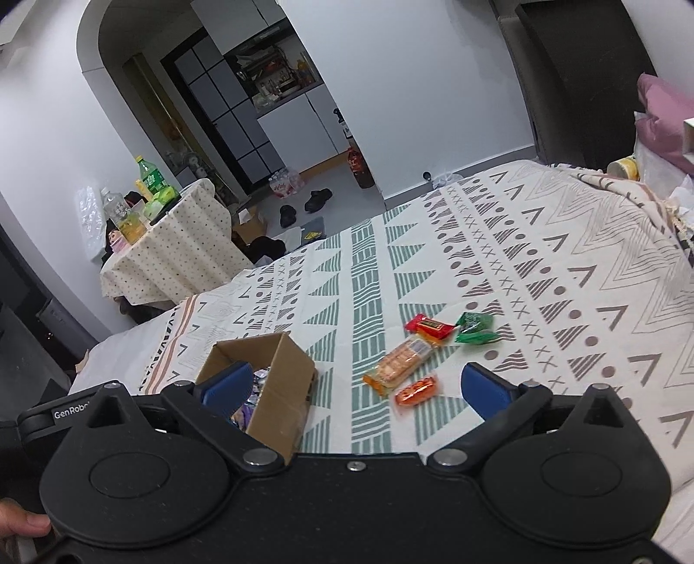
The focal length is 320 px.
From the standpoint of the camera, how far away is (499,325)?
1.291 ft

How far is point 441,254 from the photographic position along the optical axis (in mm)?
554

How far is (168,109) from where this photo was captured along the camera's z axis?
8.770 ft

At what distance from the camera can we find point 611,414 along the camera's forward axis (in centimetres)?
6.2

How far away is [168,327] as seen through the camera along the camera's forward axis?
869 millimetres

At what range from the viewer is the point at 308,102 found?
2.416 metres

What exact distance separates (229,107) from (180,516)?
360.6 cm

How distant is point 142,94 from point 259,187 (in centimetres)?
182.2

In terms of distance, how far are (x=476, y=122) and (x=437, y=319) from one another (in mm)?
1402

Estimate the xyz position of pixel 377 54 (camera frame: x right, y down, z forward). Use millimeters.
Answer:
(100, -1073, 1221)

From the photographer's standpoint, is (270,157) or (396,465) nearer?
(396,465)

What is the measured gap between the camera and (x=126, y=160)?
1.453 m

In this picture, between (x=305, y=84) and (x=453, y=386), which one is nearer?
(x=453, y=386)

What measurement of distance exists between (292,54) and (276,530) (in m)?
3.393

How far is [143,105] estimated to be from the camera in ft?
8.184

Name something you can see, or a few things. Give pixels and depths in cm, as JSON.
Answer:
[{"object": "red packet", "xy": [430, 328], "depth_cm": 42.7}, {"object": "small orange packet", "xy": [417, 391], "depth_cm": 35.5}, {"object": "long orange packet", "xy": [399, 360], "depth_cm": 39.8}, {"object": "green packet", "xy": [475, 328], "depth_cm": 37.1}]

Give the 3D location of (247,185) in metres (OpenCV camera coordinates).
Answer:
(-1.234, -1.143, 3.445)

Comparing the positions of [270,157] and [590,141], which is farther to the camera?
[270,157]
